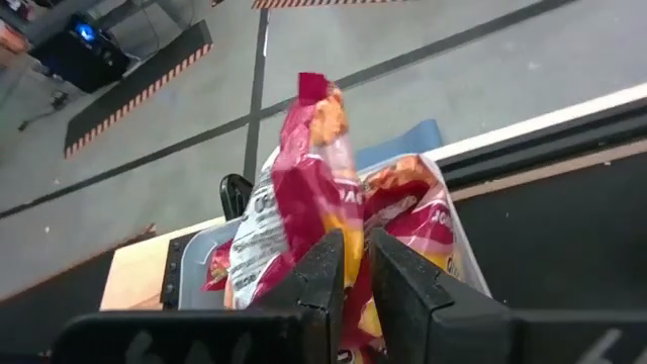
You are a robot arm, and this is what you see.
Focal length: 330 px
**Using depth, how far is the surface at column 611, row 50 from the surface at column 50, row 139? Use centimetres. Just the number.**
368

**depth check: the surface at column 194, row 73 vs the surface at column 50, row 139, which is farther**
surface at column 50, row 139

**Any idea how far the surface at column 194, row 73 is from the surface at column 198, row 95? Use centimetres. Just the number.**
25

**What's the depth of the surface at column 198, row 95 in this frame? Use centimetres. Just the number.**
204

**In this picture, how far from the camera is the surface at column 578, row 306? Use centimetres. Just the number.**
18

